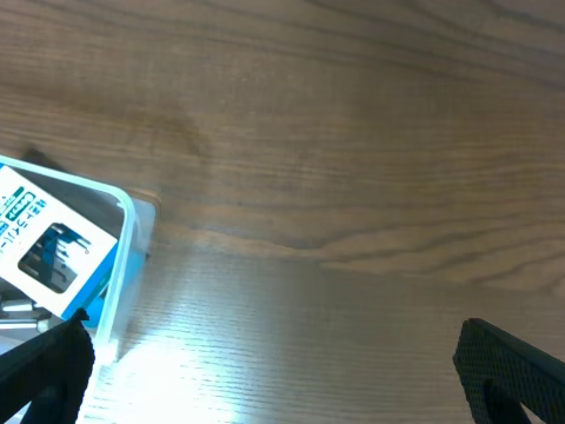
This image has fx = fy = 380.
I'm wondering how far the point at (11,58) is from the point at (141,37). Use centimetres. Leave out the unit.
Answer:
12.6
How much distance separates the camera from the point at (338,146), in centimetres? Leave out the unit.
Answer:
36.0
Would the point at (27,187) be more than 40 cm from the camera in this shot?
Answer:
No
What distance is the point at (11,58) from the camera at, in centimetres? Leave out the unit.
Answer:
35.1
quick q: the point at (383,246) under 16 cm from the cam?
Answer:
No
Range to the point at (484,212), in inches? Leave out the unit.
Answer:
14.3
